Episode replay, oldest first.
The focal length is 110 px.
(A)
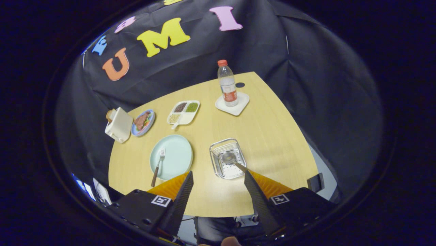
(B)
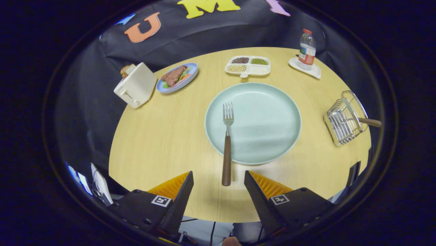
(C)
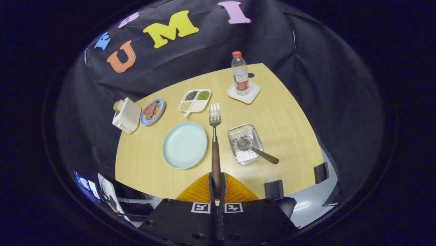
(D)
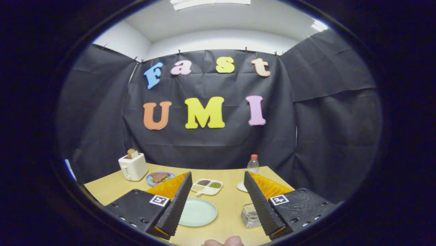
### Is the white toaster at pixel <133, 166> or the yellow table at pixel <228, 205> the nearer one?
yellow table

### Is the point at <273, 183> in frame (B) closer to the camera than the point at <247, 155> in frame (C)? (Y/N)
Y.

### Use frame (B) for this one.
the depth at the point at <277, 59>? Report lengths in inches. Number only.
13.9

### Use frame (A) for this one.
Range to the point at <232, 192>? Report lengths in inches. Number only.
10.7

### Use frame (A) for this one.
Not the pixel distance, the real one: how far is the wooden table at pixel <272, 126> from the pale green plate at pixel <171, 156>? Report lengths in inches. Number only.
16.3

